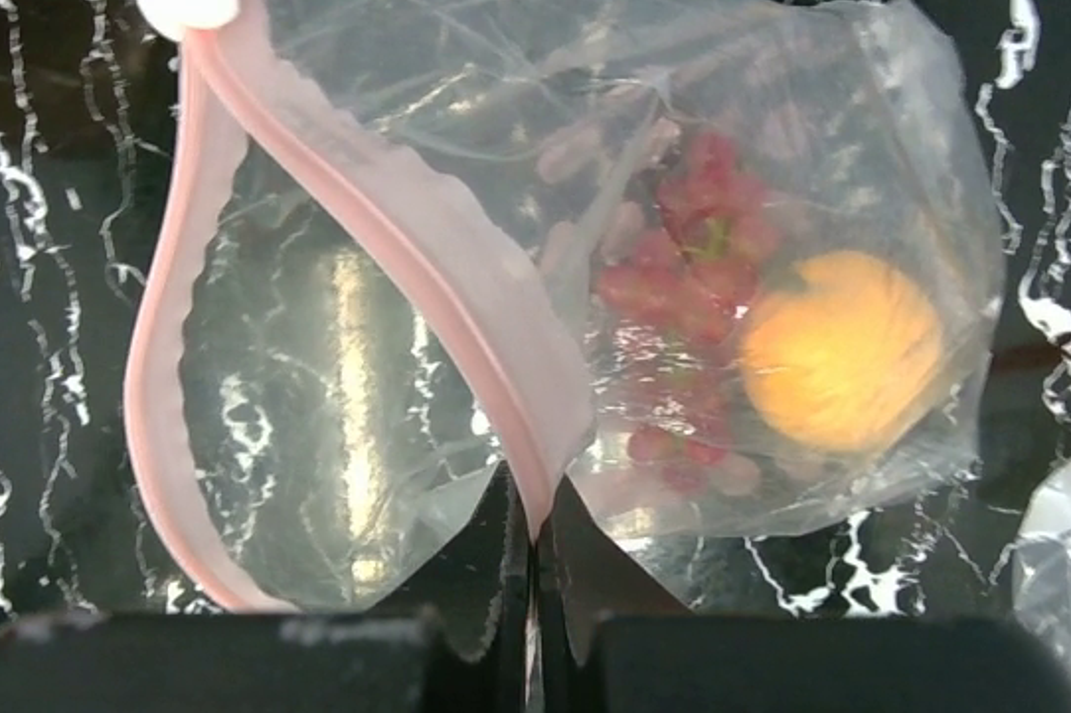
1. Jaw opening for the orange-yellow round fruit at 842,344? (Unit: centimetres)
About 9.1 cm
